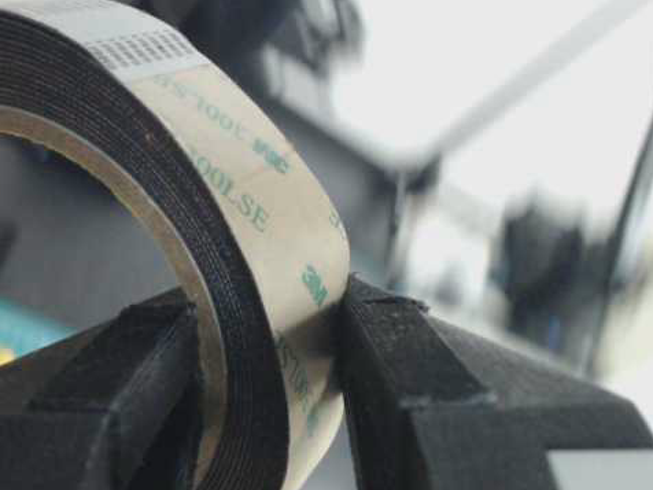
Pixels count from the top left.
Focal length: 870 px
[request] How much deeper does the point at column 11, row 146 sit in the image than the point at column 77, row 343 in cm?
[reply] 56.1 cm
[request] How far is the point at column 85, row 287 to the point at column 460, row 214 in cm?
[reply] 46.2 cm
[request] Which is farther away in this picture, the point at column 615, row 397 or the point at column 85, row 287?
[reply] the point at column 85, row 287
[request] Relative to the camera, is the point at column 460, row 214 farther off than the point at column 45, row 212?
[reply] yep
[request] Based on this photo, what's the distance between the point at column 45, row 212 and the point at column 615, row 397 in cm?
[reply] 63.6 cm
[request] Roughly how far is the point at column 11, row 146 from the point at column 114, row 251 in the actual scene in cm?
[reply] 11.8 cm
